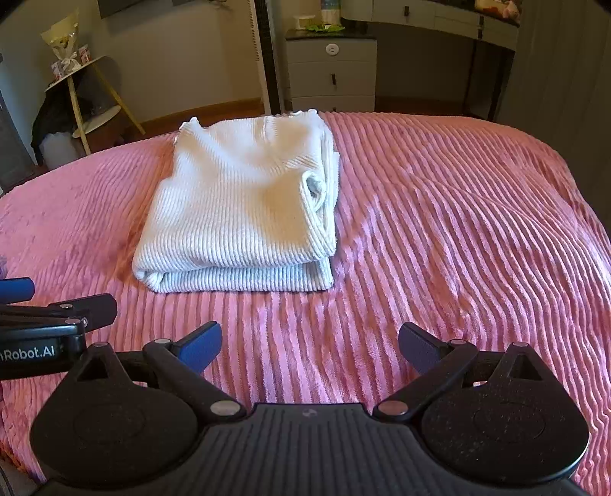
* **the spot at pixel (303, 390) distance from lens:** 18 centimeters
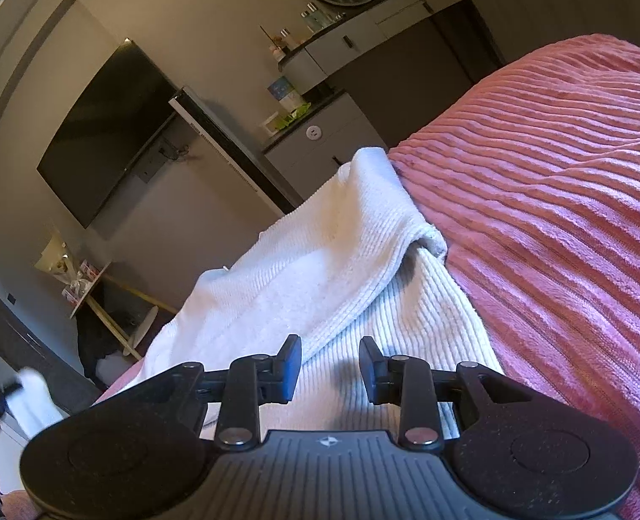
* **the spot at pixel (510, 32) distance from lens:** 85 centimeters
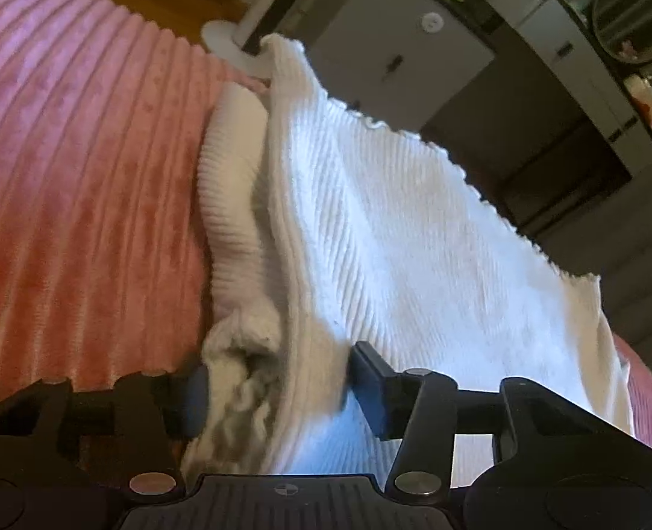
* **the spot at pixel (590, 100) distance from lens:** 113 centimeters
